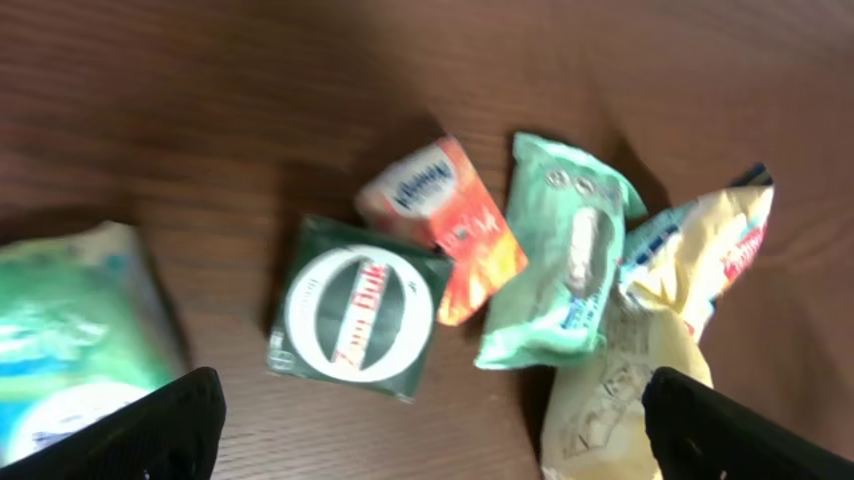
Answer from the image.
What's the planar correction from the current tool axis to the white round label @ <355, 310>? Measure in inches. left 1.1 in; down 1.0 in
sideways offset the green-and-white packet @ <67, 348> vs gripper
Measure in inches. left 4.2 in
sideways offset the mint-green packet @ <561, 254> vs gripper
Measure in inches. right 2.5 in
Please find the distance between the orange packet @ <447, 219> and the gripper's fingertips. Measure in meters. 0.106 m
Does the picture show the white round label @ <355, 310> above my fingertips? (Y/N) Y
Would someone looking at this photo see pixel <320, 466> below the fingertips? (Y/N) Y
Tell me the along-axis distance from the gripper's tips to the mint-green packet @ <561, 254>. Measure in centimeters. 11.4 cm
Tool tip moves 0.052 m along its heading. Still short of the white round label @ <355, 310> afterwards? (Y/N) Y
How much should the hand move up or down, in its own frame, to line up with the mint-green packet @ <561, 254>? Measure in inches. down 1.0 in
